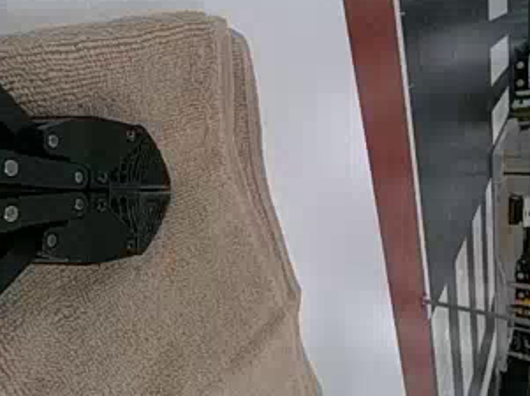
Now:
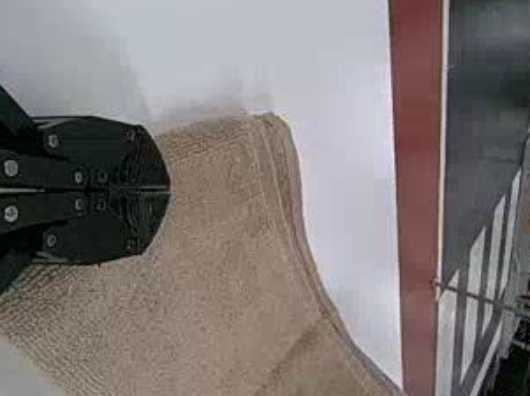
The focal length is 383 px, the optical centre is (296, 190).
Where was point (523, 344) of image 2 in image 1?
[520, 354]
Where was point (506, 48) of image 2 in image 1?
[460, 67]
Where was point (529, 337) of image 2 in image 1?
[524, 346]
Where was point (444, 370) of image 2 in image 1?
[447, 392]
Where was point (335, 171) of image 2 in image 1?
[308, 163]
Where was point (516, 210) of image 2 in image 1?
[493, 220]
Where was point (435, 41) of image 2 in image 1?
[394, 64]
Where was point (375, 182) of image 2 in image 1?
[352, 176]
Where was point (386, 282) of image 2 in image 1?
[377, 286]
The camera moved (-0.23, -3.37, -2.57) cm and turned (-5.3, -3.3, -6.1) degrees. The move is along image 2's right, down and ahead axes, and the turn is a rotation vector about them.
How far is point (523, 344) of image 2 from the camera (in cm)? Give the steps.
In image 1: (520, 354)
Lens distortion: small
Corrected for the turn = (520, 354) rotated by (5.3, 3.3, 6.1) degrees = (524, 342)
Disparity in y = 342 - 344 = -2 px, too small to triangulate
Depth by eye ≈ 772.4 cm
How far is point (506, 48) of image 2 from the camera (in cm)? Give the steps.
In image 1: (460, 67)
Lens distortion: small
Corrected for the turn = (460, 67) rotated by (5.3, 3.3, 6.1) degrees = (508, 43)
Disparity in y = 43 - 48 = -5 px, too small to triangulate
Depth by eye ≈ 390.0 cm
